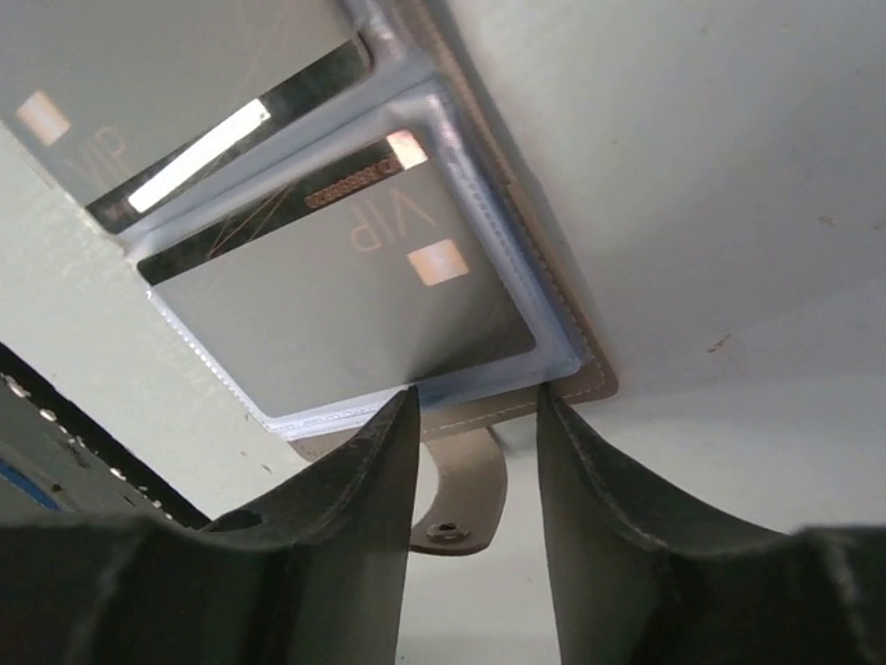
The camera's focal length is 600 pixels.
1. How far back from the lens is the dark grey VIP credit card seen at (334, 291)? (in mm)
133 millimeters
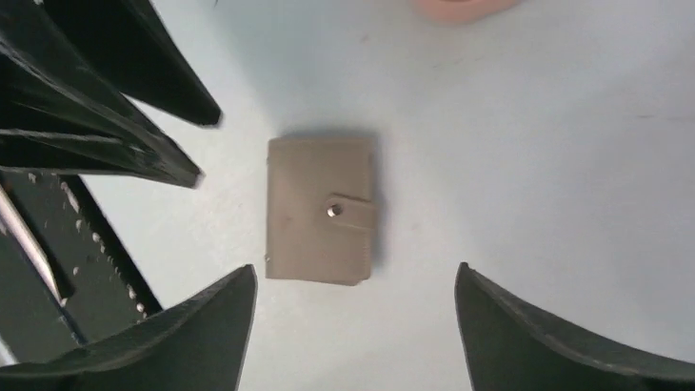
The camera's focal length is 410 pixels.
2. How far back from the lens is the grey wallet? (in mm)
301 millimeters
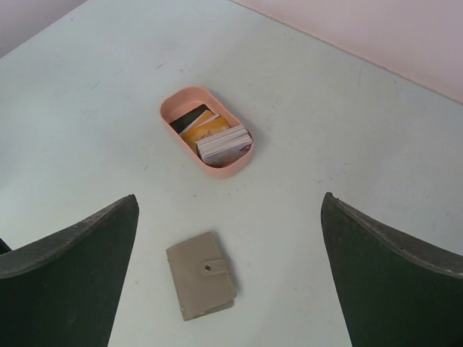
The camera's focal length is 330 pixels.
3. How far back from the lens is the grey wallet? (in mm)
458 millimeters
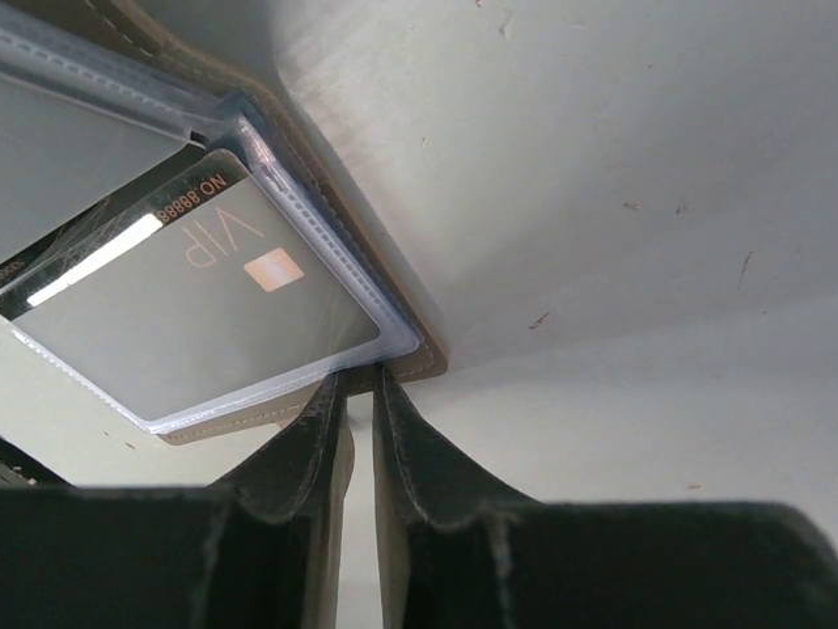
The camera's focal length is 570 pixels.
4. How far back from the lens is the dark grey VIP credit card seen at (191, 302)? (in mm)
131 millimeters
